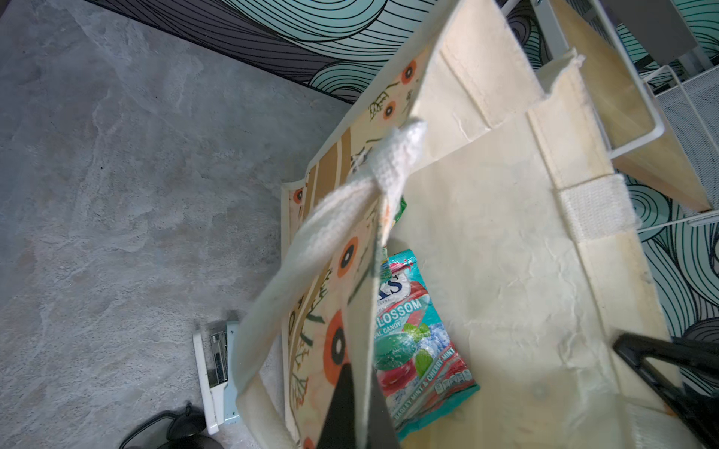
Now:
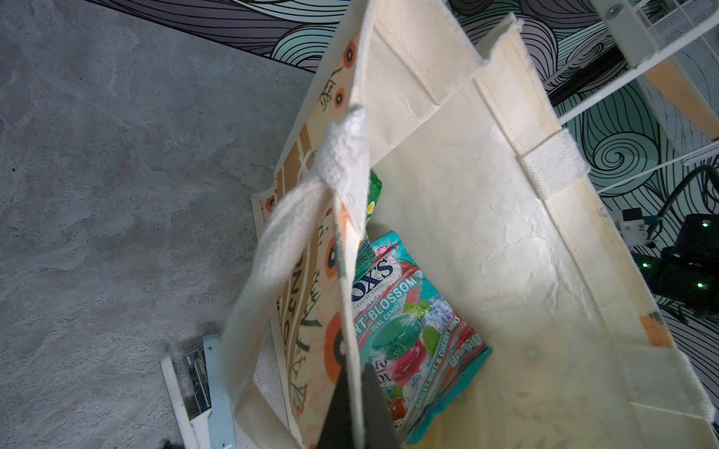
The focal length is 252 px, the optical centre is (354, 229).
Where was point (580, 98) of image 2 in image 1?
hidden
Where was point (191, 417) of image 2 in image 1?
[211, 385]
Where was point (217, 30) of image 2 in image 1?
[266, 60]
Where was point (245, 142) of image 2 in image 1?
[278, 159]
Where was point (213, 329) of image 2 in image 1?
[235, 316]
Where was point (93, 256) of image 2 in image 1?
[151, 244]
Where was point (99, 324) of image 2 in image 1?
[149, 299]
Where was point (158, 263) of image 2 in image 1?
[198, 255]
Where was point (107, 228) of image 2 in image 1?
[163, 222]
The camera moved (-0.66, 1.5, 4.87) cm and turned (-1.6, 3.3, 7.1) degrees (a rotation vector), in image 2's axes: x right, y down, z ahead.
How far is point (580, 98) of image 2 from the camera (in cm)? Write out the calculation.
Same point in image 1: hidden, so can't triangulate
Depth ≈ 67.4 cm
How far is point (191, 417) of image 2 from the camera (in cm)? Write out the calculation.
Same point in image 1: (211, 385)
Lens distortion: small, but non-square pixels can throw off triangulation
Depth ≈ 23.5 cm
